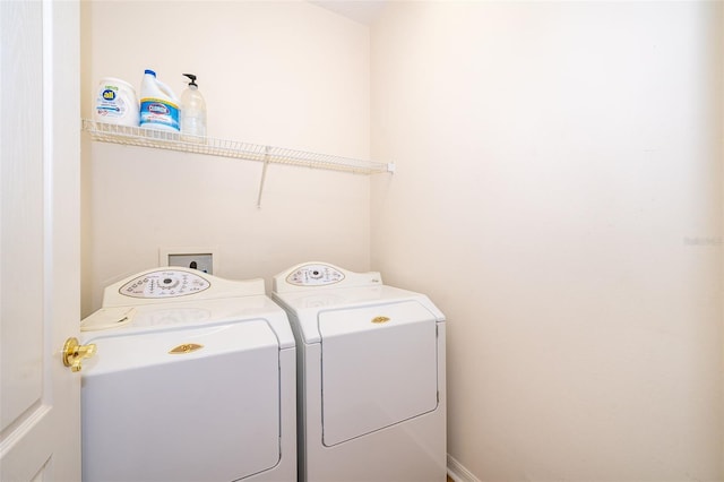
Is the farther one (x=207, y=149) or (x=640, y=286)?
(x=207, y=149)

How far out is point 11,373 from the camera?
0.54m

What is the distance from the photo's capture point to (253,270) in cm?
185

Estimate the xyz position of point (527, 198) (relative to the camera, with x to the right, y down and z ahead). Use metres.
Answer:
(0.73, -0.19, 1.26)

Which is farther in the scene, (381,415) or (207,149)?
(207,149)

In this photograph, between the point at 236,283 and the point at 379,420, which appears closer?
the point at 379,420

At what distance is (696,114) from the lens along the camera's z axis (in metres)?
0.85

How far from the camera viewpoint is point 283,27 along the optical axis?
1931mm

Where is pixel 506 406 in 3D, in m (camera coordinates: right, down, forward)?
(0.69, 0.79, 1.36)

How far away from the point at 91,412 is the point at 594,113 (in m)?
1.91

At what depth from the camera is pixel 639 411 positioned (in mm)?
963

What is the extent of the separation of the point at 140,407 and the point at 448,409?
58.3 inches

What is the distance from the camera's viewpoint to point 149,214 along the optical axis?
1.58m

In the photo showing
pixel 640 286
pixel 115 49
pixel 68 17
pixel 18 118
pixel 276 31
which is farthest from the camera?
pixel 276 31

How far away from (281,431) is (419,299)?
0.86 meters

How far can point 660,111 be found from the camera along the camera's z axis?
2.97 feet

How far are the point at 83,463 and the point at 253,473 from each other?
0.50 meters

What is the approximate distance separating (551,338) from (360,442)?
0.92m

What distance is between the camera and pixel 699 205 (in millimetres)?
842

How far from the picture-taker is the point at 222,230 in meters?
1.76

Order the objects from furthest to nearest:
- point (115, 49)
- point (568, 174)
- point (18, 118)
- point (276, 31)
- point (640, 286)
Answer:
point (276, 31) → point (115, 49) → point (568, 174) → point (640, 286) → point (18, 118)

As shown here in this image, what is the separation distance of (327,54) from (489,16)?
1.16m

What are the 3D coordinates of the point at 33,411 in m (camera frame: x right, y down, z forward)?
(-0.70, 0.36, 0.61)
